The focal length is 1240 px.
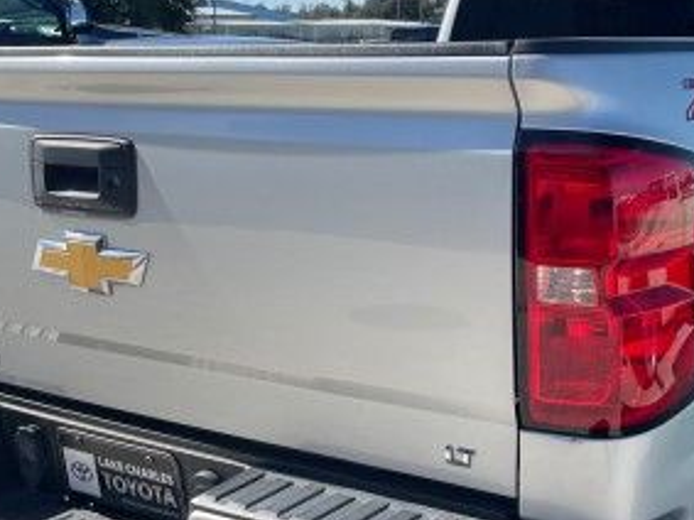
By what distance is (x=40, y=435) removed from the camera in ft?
9.00

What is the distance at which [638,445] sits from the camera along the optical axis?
1.92 m

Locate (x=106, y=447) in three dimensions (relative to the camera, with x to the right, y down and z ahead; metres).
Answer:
(-0.49, 0.39, 2.62)

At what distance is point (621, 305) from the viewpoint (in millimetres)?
1891

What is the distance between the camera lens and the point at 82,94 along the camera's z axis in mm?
2500

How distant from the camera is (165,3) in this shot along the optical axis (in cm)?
3759

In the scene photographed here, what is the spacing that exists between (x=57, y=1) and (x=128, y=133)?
678 cm

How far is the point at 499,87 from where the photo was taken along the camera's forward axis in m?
1.93

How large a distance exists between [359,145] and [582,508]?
702mm

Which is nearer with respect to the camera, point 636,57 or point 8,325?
point 636,57

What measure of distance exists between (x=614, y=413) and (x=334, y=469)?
58cm

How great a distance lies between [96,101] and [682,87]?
114 centimetres

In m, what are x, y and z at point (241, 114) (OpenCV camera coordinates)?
(-0.19, -0.26, 2.26)

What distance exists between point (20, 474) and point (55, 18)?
21.3 feet

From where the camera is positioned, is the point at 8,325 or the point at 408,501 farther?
the point at 8,325

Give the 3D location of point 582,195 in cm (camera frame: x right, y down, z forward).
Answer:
(36, -10, 187)

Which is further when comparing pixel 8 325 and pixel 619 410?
pixel 8 325

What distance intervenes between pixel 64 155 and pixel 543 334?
1086mm

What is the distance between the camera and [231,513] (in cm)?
216

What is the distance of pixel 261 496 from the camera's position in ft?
7.23

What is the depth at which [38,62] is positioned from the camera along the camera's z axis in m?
2.55
